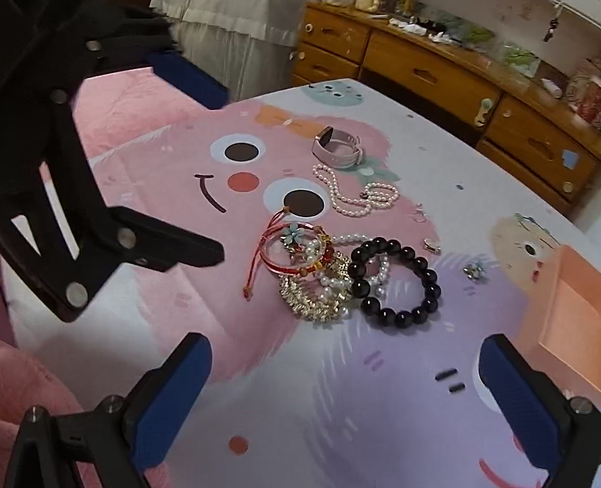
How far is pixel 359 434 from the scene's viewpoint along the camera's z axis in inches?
7.42

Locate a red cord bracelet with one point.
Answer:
(286, 248)

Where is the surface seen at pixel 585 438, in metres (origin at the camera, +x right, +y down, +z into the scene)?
(0.064, 0.047, 0.042)

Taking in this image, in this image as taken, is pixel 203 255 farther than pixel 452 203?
No

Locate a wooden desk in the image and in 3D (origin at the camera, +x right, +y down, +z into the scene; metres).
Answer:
[451,90], at (0.431, -0.460, 0.801)

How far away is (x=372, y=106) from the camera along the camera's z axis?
518 mm

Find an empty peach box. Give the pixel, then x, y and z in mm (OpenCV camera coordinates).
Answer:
(579,327), at (312, 98, 256)

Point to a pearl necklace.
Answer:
(346, 201)

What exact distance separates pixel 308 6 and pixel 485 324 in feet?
4.13

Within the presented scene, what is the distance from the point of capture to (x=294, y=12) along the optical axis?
3.639 feet

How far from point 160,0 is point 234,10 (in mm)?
991

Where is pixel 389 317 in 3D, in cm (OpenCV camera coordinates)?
(6.8, 5.7, 23.8)

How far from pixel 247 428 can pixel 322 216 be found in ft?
0.69

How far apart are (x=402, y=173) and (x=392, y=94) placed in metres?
0.75

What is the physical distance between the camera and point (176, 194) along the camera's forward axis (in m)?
0.32

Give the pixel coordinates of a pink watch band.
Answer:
(336, 144)

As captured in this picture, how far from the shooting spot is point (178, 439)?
0.566ft

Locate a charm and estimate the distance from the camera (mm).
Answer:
(475, 270), 295 mm

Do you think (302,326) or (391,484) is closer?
(391,484)

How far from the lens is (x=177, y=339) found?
0.22 meters

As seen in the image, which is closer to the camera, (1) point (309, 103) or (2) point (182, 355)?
(2) point (182, 355)

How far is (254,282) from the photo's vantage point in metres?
0.26

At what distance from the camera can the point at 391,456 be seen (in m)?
0.18
